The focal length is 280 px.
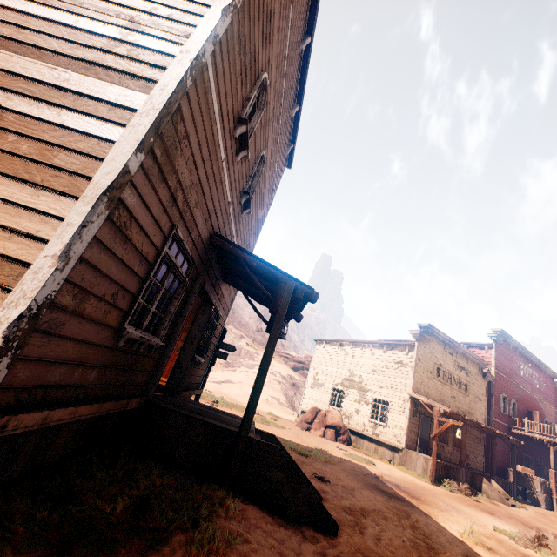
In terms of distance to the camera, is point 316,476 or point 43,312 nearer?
point 43,312

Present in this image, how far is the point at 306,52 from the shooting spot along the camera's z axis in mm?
8430

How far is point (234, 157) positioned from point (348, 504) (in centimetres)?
781

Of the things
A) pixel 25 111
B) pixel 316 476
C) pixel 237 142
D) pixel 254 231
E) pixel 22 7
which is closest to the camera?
pixel 25 111

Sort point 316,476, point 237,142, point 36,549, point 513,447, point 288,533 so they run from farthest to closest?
point 513,447 > point 316,476 > point 237,142 > point 288,533 > point 36,549

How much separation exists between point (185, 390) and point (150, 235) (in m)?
5.41

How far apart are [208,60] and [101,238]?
8.19 feet

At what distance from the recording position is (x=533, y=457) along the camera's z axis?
85.1 ft

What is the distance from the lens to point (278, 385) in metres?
34.8

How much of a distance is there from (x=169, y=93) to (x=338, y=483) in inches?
369

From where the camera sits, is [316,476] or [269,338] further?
[316,476]

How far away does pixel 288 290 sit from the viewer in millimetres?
5180

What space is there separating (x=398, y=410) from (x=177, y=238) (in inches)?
727

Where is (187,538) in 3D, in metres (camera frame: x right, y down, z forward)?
(-0.87, 2.49, 2.67)

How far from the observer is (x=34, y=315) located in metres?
2.04

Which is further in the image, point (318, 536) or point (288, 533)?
point (318, 536)

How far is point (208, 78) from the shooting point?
3475 mm

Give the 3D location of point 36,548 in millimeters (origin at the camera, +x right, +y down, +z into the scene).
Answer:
(-1744, 1944, 2004)

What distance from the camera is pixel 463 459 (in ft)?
53.2

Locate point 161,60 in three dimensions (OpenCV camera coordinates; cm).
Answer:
(-125, -233, 297)

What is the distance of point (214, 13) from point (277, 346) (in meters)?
57.9

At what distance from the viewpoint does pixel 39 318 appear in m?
2.09

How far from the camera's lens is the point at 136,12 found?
3229mm
